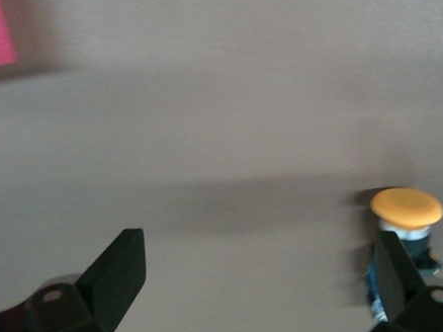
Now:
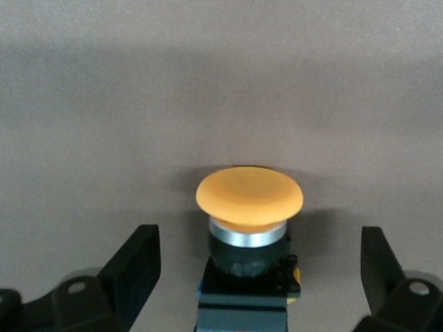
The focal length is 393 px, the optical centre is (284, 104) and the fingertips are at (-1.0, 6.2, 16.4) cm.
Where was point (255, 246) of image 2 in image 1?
[413, 239]
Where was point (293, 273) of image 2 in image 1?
[431, 257]
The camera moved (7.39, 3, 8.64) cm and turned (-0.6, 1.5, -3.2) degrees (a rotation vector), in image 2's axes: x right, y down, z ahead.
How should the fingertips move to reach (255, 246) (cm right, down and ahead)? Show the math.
Match in image 1: (413, 239)
Lens distortion: small
Corrected for the turn = (413, 239) rotated by (0.6, -1.5, 3.2) degrees = (394, 240)
Parallax in x = 394 - 255 = 139 px
Pixels from centre = 394 - 284 = 110 px
Depth = (focal length * move right - pixels from centre * move ahead) / parallax = (393 * 7.39 - 110 * 8.64) / 139 = (2904.27 - 950.4) / 139 = 1953.87 / 139 = 14.1 cm
Right of the camera = (x - centre x) * depth / focal length = (255 - 284) * 14.1 / 393 = -1.0 cm
Down from the camera = (y - centre y) * depth / focal length = (246 - 104) * 14.1 / 393 = 5.1 cm
From the fingertips = (right, down, depth) - fingertips = (-1.0, 5.1, 14.1) - (-1.0, 6.2, 16.4) = (0.0, -1.1, -2.3) cm
Between the fingers? maybe
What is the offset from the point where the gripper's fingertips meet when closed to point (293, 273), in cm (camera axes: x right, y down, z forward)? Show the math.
Match in image 1: (431, 257)
Lens distortion: small
Corrected for the turn = (431, 257) rotated by (0.6, -1.5, 3.2) degrees = (410, 258)
Parallax in x = 410 - 293 = 117 px
Pixels from centre = 410 - 284 = 126 px
Depth = (focal length * move right - pixels from centre * move ahead) / parallax = (393 * 7.39 - 126 * 8.64) / 117 = (2904.27 - 1088.64) / 117 = 1815.63 / 117 = 15.5 cm
Right of the camera = (x - centre x) * depth / focal length = (293 - 284) * 15.5 / 393 = 0.4 cm
Down from the camera = (y - centre y) * depth / focal length = (273 - 104) * 15.5 / 393 = 6.7 cm
From the fingertips = (right, down, depth) - fingertips = (0.4, 6.7, 15.5) - (-1.0, 6.2, 16.4) = (1.4, 0.5, -0.9) cm
Between the fingers? yes
